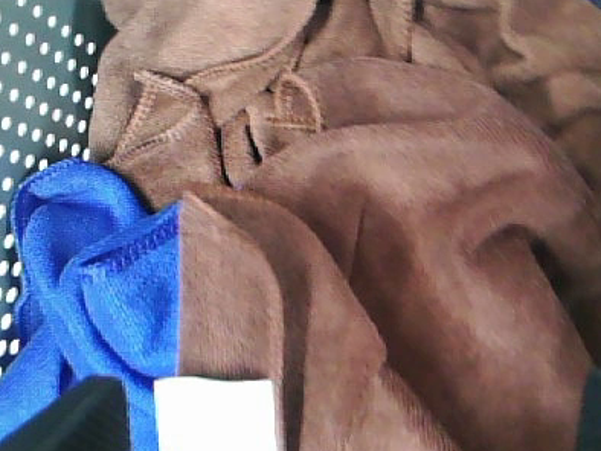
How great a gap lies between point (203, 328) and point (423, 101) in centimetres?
11.0

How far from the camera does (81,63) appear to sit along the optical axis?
12.15 inches

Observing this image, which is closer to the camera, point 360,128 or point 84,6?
point 360,128

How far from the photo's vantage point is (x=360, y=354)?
0.219 metres

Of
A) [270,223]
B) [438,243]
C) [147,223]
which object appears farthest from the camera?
[147,223]

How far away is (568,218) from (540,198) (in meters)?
0.012

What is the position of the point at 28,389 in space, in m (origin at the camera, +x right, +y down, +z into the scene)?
(-0.096, 0.058, 0.275)

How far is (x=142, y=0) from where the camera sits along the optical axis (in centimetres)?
26.2

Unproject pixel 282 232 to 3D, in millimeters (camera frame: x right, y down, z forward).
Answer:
(-5, 2, 231)

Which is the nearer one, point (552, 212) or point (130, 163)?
point (552, 212)

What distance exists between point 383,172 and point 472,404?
8.5 centimetres

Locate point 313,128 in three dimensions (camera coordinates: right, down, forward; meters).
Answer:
(0.005, -0.036, 0.279)

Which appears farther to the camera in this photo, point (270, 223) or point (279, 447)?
point (270, 223)

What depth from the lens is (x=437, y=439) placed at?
0.227 meters

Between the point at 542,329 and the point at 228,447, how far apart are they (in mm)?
107

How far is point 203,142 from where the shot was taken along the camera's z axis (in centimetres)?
29.0

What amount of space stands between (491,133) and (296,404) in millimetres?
105

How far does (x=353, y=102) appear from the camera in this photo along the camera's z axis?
0.270 meters

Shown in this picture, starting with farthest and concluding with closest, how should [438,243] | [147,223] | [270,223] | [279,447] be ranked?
1. [147,223]
2. [438,243]
3. [270,223]
4. [279,447]

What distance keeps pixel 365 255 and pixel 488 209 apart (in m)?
0.050

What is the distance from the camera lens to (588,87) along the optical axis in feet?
0.819

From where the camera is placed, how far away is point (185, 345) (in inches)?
8.60

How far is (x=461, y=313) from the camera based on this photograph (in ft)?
0.837
